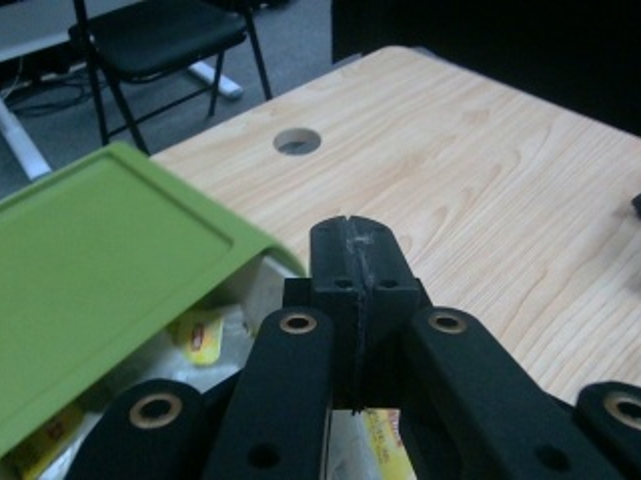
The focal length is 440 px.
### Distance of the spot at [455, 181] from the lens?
roughly 407 mm

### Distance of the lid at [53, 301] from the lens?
roughly 167 mm

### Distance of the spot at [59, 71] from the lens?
roughly 1893 mm

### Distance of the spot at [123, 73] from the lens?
roughly 979 mm

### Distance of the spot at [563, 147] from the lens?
roughly 438 mm

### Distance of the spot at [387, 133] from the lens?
roughly 462 mm

